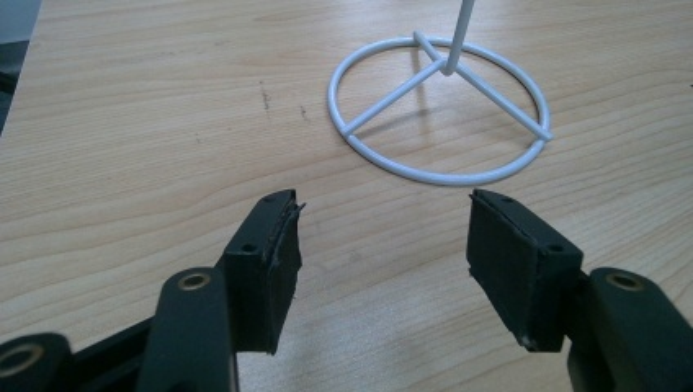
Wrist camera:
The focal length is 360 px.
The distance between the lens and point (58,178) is 7.1 inches.
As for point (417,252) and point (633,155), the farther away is point (633,155).
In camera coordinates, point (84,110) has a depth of 8.3 inches.
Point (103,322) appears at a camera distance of 5.5 inches.
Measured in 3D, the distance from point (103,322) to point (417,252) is 5.2 inches.
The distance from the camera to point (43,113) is 8.2 inches.
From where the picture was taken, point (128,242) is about 6.3 inches away.
